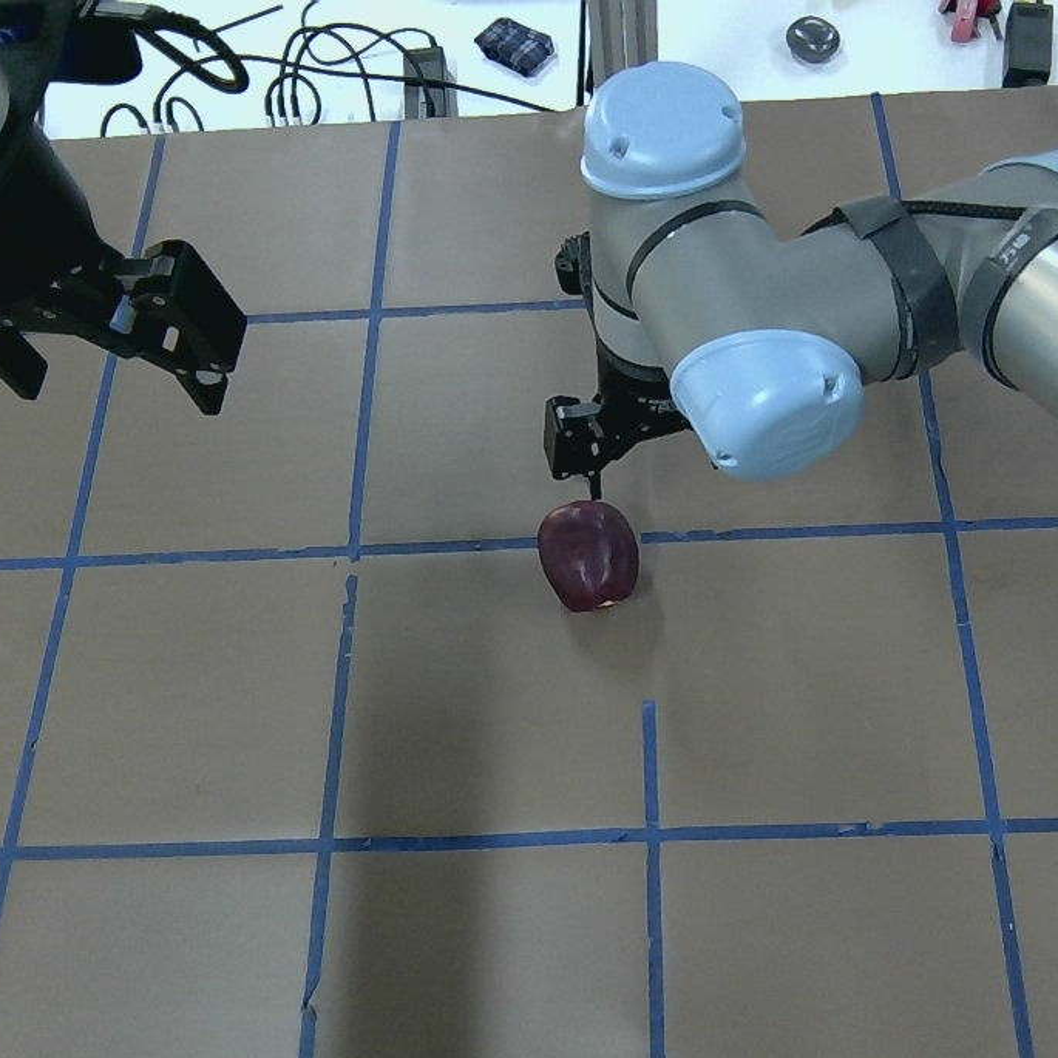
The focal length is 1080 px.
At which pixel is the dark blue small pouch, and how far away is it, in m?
(516, 47), 1.209 m
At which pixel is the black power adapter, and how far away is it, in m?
(1026, 54), 1.154 m
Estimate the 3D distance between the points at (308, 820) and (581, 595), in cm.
26.3
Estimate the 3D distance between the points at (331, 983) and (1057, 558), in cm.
63.3
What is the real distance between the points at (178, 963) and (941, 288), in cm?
67.8
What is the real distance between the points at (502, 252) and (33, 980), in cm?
70.7
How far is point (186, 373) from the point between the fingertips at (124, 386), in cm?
6.6
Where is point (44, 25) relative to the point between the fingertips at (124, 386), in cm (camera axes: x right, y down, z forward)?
2.8, -11.5, -12.6
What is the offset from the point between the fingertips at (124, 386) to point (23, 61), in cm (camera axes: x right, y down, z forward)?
3.1, -9.3, -14.4
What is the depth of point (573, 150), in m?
1.058
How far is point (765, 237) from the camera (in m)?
0.491
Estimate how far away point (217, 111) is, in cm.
121.7
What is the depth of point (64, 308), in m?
0.439
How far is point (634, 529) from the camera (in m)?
0.852
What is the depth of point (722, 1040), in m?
0.723
